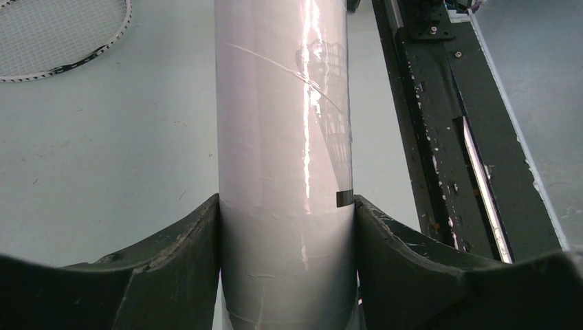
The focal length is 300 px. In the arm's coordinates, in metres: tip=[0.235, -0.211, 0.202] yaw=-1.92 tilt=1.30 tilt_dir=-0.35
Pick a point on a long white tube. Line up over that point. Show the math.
Long white tube: at (282, 63)
Where the gripper would land: (289, 201)
Error right in the image ≈ -0.002 m
Error up in the image ≈ 0.033 m
Image right, in the arm's axes = (cos(yaw), sin(yaw)) = (cos(-1.92), sin(-1.92)) = (-0.342, -0.940)
Image up, in the arm's axes = (-sin(yaw), cos(yaw)) = (0.940, -0.342)
Move = error right * image right + error up * image up = -0.002 * (-0.342, -0.940) + 0.033 * (0.940, -0.342) = (0.032, -0.009) m
Goal = tip + move = (0.235, -0.211) + (0.032, -0.009) = (0.267, -0.220) m
Distance to move = sqrt(0.032^2 + (-0.009)^2) = 0.033 m
Lined up already (within 0.02 m)? 0.033 >= 0.02, so no
